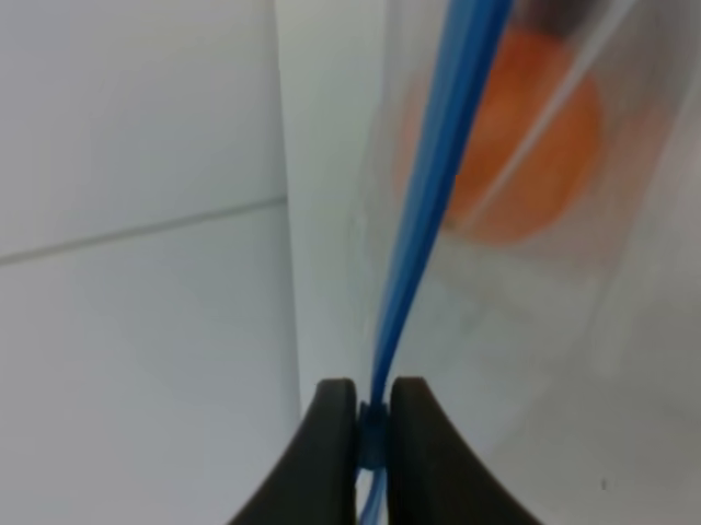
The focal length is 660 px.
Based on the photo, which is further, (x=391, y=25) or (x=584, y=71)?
(x=391, y=25)

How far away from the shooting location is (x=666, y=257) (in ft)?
0.817

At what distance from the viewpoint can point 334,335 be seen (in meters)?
0.535

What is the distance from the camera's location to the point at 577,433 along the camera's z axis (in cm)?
32.2

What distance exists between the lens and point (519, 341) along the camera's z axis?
0.338 m

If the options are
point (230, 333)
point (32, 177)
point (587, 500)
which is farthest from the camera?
point (230, 333)

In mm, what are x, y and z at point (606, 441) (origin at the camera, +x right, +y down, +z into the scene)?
(117, 84, 307)

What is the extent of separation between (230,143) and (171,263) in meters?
0.104

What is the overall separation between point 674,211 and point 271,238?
0.363 metres

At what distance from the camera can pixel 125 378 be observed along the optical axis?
54.0 cm

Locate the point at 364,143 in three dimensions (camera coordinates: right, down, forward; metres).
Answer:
(0.009, -0.070, 0.405)

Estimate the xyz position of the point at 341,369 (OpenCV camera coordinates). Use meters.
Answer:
(-0.007, 0.091, 0.545)

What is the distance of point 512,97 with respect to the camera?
0.286 m

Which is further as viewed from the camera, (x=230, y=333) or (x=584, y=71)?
(x=230, y=333)

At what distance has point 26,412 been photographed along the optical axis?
1.674 ft

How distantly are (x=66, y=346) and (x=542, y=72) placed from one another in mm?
400

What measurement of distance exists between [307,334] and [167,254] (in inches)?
5.69

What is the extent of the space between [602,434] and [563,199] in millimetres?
112

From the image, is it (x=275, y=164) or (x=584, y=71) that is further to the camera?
(x=275, y=164)

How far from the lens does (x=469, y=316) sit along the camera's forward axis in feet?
1.205

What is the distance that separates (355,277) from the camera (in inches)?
18.61

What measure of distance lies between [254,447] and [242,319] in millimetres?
144

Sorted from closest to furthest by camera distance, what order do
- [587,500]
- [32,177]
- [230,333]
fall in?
[587,500] → [32,177] → [230,333]
